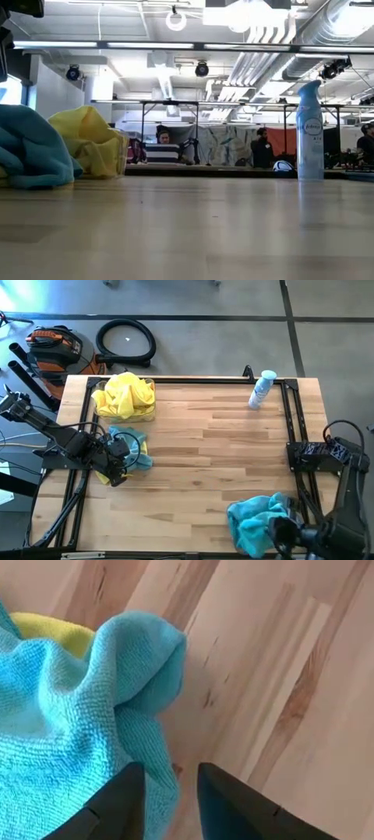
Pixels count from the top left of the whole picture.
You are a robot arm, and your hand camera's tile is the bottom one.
the teal towel seen at (0,728) distance from viewpoint (inches): 7
the teal towel seen at (0,728) left-right relation to gripper: left
